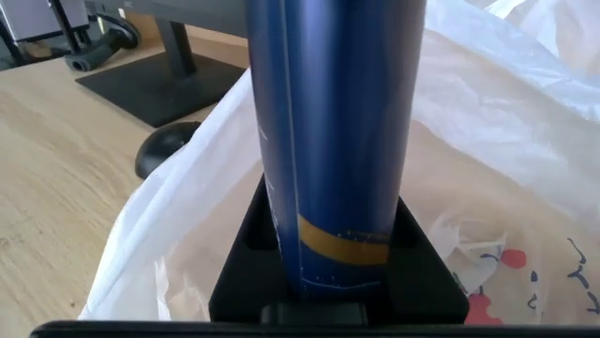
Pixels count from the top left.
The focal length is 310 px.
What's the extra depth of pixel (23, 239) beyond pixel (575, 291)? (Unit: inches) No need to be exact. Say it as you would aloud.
two inches
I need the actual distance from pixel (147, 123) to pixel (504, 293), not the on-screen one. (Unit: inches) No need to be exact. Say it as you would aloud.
thirteen inches
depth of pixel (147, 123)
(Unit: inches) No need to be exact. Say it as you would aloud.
thirteen inches
